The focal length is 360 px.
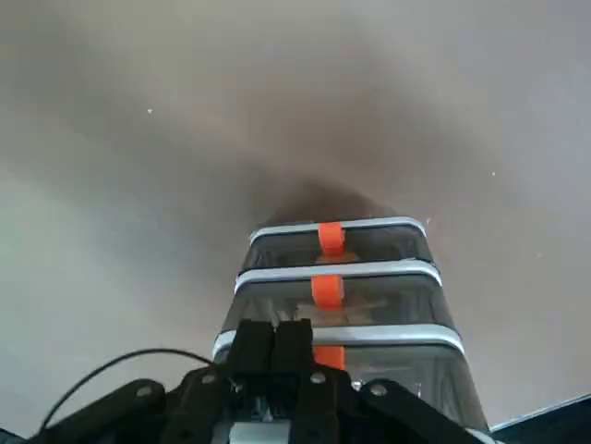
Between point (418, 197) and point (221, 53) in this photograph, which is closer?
point (221, 53)

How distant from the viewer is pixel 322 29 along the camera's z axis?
0.20 m

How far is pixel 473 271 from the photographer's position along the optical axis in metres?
0.28

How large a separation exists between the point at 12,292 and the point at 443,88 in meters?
0.42

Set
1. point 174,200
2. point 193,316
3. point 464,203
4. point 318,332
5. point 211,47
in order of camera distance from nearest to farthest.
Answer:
point 318,332 < point 211,47 < point 464,203 < point 174,200 < point 193,316

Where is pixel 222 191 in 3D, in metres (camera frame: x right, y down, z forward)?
(-0.056, -0.025, 0.261)

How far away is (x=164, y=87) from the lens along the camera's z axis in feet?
0.73

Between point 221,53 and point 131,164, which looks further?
point 131,164

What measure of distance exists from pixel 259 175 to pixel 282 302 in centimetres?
9.1

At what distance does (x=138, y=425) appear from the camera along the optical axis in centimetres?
9.4

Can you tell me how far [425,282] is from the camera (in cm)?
20.5

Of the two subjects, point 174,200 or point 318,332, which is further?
point 174,200

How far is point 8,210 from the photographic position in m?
0.29

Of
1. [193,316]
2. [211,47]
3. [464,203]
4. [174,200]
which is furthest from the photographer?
[193,316]

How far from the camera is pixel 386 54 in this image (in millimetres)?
199

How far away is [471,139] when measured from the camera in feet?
0.72

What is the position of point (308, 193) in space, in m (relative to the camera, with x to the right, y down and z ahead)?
(0.007, -0.023, 0.254)

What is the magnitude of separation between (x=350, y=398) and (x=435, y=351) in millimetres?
83

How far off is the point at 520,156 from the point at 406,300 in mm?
119

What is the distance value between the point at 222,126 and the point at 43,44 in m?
0.12

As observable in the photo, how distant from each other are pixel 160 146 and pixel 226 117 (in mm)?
54

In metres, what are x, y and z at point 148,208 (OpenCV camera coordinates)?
(-0.117, -0.013, 0.276)

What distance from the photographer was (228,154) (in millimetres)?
244
